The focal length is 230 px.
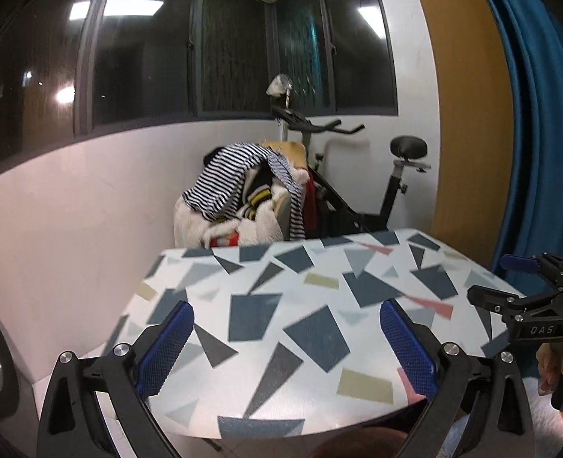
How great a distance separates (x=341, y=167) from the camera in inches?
59.72

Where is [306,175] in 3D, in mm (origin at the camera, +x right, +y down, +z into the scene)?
(116, -249, 1054)

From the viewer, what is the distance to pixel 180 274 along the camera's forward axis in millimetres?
599

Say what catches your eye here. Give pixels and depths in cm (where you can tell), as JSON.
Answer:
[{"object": "blue curtain", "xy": [539, 116]}, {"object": "patterned table", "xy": [287, 286], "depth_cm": 53.3}, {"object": "exercise bike", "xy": [390, 201], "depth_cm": 111.7}]

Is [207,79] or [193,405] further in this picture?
[207,79]

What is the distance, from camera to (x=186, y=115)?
123.8 centimetres

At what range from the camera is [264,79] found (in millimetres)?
1723

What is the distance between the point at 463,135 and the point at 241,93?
161.5cm

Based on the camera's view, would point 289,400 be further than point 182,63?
No

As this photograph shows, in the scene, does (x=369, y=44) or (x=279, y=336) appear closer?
(x=279, y=336)

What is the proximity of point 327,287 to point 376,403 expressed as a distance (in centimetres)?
30.2

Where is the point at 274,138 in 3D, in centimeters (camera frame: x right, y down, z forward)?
(-5.7, -69.1, 167.9)

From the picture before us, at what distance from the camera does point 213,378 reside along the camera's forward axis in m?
0.298

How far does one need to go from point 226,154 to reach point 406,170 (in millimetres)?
1044

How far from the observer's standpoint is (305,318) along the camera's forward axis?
42.6 centimetres

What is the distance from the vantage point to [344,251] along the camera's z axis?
670 millimetres

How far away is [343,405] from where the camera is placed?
0.241 meters

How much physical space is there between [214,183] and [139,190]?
0.394m
